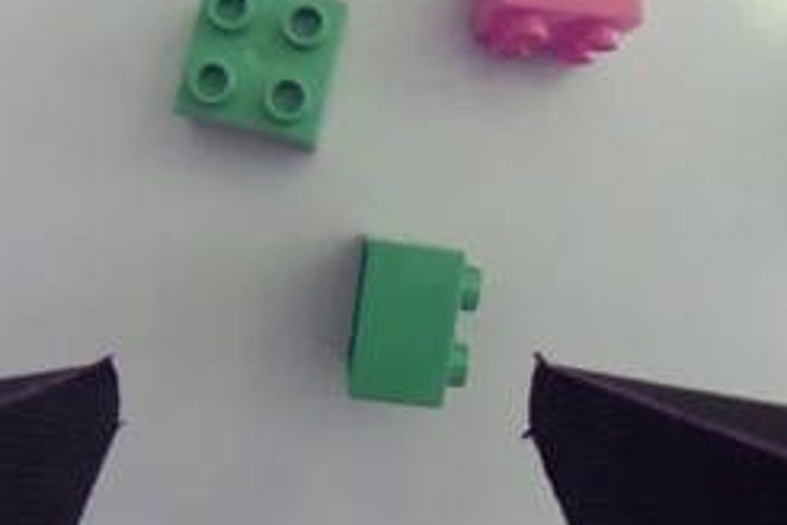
- To put the flat green brick near (x=263, y=56) at the image centre by turning the camera, should the camera turn right or left?
- Left.
- Rotating the picture 90 degrees counterclockwise, which would sit farther right, the flat green brick near (x=263, y=56) or the dark green brick near (x=417, y=321)?
- The dark green brick.
- If a divider is placed between the flat green brick near (x=263, y=56) and the dark green brick near (x=417, y=321), on which side of it in the image does the dark green brick near (x=417, y=321) end up, right or left?
- Right.
